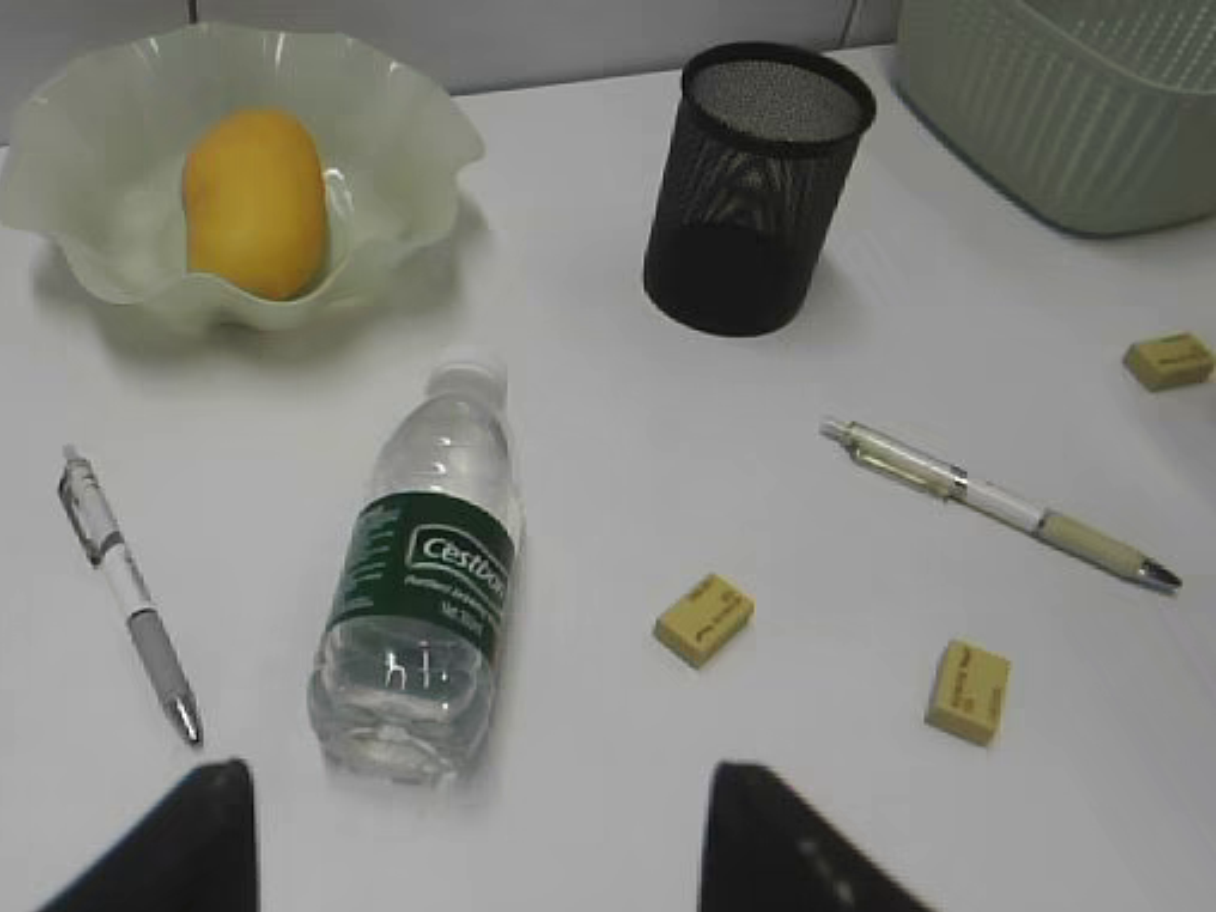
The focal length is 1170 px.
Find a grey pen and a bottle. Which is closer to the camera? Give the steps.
Grey pen: at (80, 491), depth ≈ 46.0 cm
Bottle: at (405, 676), depth ≈ 35.9 cm
Compare the depths: 35.9 < 46.0
Closer to the camera: bottle
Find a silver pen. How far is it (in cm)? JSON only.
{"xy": [872, 448], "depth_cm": 48.6}
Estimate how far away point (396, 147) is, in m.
0.59
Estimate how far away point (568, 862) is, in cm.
37.2
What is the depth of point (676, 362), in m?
0.53
